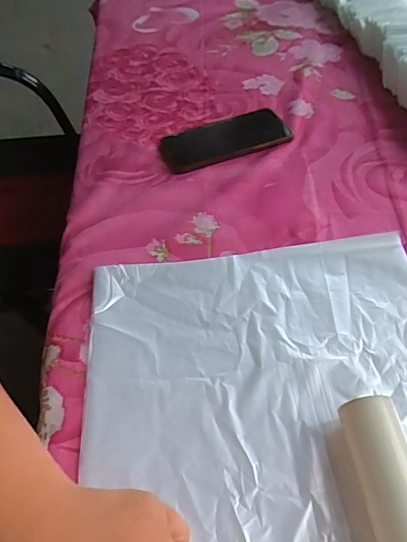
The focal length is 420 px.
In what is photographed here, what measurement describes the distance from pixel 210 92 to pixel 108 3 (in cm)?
32.2

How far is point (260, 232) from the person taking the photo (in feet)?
1.46

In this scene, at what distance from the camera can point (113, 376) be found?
359 millimetres

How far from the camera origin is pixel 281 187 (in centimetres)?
49.3

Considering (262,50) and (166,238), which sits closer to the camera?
(166,238)

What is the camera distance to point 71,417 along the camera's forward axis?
34.3 centimetres

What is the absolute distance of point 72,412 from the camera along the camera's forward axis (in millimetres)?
346

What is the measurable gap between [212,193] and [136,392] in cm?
24.7

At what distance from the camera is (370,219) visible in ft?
1.47

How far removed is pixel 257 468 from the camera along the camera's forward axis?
0.31m

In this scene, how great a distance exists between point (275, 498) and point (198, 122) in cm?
47.3

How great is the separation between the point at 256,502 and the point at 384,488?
8.5 cm

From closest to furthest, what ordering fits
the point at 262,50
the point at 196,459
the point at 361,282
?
1. the point at 196,459
2. the point at 361,282
3. the point at 262,50

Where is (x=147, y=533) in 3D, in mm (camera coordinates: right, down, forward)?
(-31, 146, 234)

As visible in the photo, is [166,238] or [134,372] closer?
[134,372]

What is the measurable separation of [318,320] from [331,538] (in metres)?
0.17

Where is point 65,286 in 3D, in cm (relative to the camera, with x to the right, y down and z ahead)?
(-14.0, 1.5, 42.6)

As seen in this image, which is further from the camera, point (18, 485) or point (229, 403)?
point (229, 403)

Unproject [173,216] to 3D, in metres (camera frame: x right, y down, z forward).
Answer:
(-0.034, -0.062, 0.478)

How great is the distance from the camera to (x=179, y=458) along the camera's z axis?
315 mm

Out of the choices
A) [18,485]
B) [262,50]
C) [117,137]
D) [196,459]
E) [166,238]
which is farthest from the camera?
[262,50]

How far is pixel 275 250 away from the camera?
42.9cm

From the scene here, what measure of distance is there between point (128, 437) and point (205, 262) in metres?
0.18
